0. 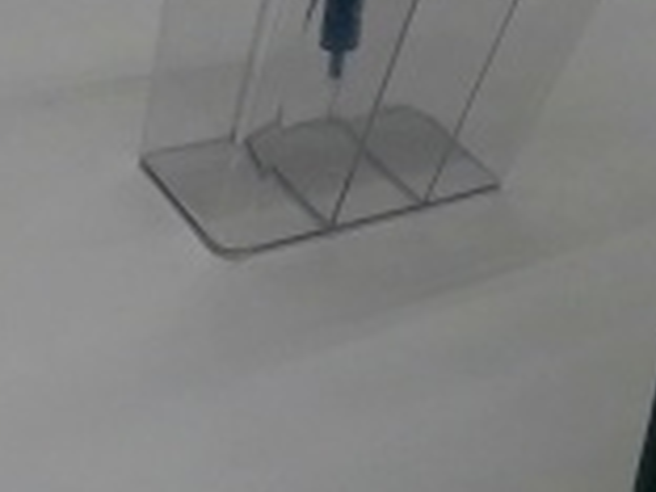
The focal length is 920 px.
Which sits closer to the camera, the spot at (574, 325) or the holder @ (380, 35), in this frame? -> the holder @ (380, 35)
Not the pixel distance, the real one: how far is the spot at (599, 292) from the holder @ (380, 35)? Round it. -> 0.12 m
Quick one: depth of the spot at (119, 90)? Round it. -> 0.35 m
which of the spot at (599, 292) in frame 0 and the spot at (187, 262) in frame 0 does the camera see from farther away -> the spot at (599, 292) in frame 0
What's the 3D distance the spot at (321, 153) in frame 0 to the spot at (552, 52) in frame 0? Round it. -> 0.09 m
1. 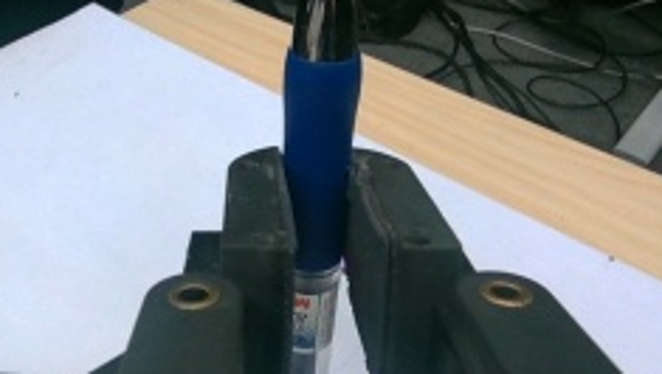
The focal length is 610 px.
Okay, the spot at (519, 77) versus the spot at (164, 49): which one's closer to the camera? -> the spot at (164, 49)
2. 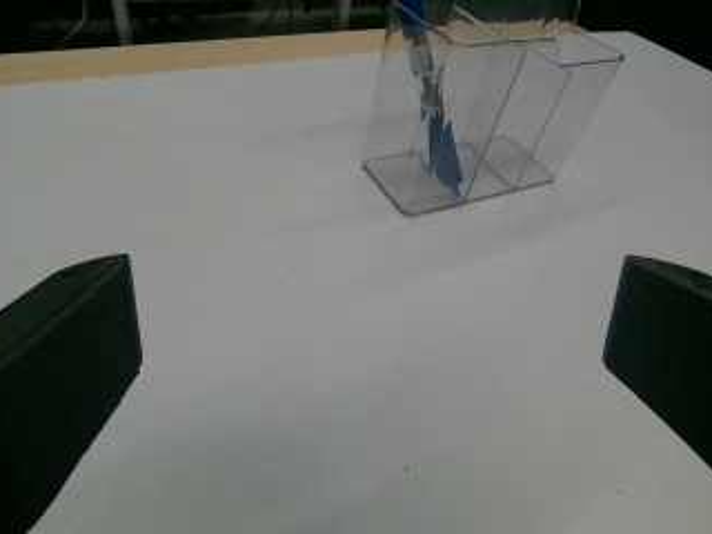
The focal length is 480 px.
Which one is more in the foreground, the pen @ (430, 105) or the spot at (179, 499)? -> the spot at (179, 499)
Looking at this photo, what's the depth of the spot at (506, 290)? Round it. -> 0.26 m
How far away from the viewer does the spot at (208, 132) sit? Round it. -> 0.32 m
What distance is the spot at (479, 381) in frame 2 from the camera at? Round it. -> 0.21 m
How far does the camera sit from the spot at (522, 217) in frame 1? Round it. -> 0.32 m
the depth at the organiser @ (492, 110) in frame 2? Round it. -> 0.25 m
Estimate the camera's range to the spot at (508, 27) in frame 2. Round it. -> 0.29 m
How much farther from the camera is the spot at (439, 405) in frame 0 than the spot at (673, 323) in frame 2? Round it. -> 0.18 m
